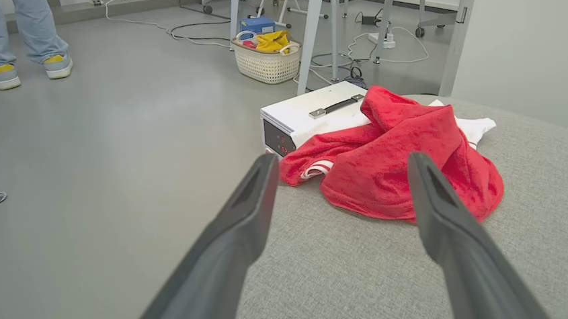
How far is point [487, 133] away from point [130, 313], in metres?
Approx. 0.669 m
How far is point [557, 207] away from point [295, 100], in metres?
Approx. 0.732 m
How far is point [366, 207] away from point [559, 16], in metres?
Approx. 0.591 m
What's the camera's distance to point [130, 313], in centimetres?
Approx. 63.9 cm
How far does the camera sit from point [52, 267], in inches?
Approx. 28.6 in
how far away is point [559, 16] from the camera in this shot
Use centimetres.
Approx. 52.9 cm
